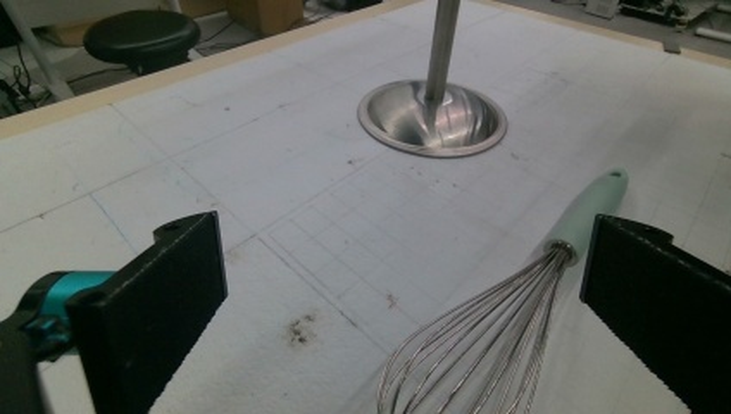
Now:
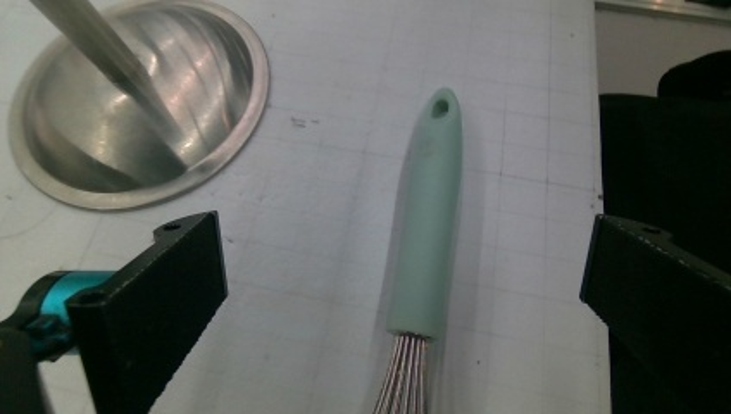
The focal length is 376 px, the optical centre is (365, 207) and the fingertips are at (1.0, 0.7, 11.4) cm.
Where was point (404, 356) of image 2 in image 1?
[542, 264]
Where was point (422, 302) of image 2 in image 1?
[575, 233]
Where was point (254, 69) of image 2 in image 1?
[498, 126]
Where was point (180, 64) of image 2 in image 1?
[458, 108]
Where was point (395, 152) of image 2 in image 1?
[572, 191]
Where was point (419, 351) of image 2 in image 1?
[560, 263]
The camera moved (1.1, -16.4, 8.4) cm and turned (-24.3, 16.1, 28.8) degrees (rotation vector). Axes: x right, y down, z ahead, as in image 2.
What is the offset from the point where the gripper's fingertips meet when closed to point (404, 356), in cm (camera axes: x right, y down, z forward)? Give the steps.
Same point in image 1: (542, 264)
Lens distortion: small
Corrected for the turn = (542, 264) rotated by (24.3, -16.1, -28.8) degrees = (401, 43)
Parallax in y = 43 - 356 = -313 px
Pixels from centre = 43 - 207 = -164 px
Depth = (focal length × move down - pixels from centre × move ahead) / parallax = (376 × (-16.4) - (-164) × 8.4) / (-313) = (-6166.4 - (-1377.6)) / (-313) = -4788.8 / (-313) = 15.3 cm
Right of the camera = (x - centre x) × depth / focal length = (404 - 365) × 15.3 / 376 = 1.6 cm
Down from the camera = (y - centre y) × depth / focal length = (356 - 207) × 15.3 / 376 = 6.1 cm
Offset = (right, down, depth) - fingertips = (1.6, 6.1, 15.3) - (1.0, 0.7, 11.4) = (0.6, 5.4, 3.9) cm
Would closing now pinch that exact spot? no
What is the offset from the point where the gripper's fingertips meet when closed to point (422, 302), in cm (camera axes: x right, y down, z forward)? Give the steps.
Same point in image 1: (575, 233)
Lens distortion: small
Corrected for the turn = (575, 233) rotated by (24.3, -16.1, -28.8) degrees = (417, -3)
Parallax in y = -3 - 302 = -305 px
Pixels from centre = -3 - 207 = -210 px
Depth = (focal length × move down - pixels from centre × move ahead) / parallax = (376 × (-16.4) - (-210) × 8.4) / (-305) = (-6166.4 - (-1764)) / (-305) = -4402.4 / (-305) = 14.4 cm
Right of the camera = (x - centre x) × depth / focal length = (422 - 365) × 14.4 / 376 = 2.2 cm
Down from the camera = (y - centre y) × depth / focal length = (302 - 207) × 14.4 / 376 = 3.6 cm
Offset = (right, down, depth) - fingertips = (2.2, 3.6, 14.4) - (1.0, 0.7, 11.4) = (1.2, 2.9, 3.0) cm
Would closing now pinch that exact spot? no
